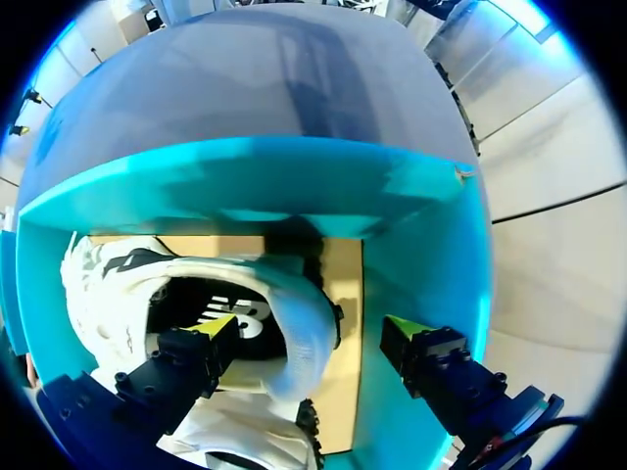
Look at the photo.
What is the true 3D distance from the spot at pixel (332, 247) to the spot at pixel (236, 213)? No need to be exact.

~4 in.

The spot at pixel (430, 311) and the spot at pixel (294, 66): distance? No need to be exact.

~13 in.

Please report the distance between the lens and the spot at pixel (294, 66). No need to be exact.

~9 in.

Figure out whether the spot at pixel (208, 313) or the spot at pixel (430, 311) is nearer the camera.

The spot at pixel (430, 311).

Tell me the distance from the viewpoint to the spot at pixel (405, 330). No need to be exact.

~3 in.

What's the depth of the spot at pixel (332, 247) in this frame? No need to be exact.

~8 in.

Please tell me whether the spot at pixel (236, 213) or the spot at pixel (256, 304) is farther from the camera.

The spot at pixel (256, 304).

Please compute the straight-line distance between the spot at pixel (405, 330) and the spot at pixel (256, 304). No need to be exact.

~4 in.

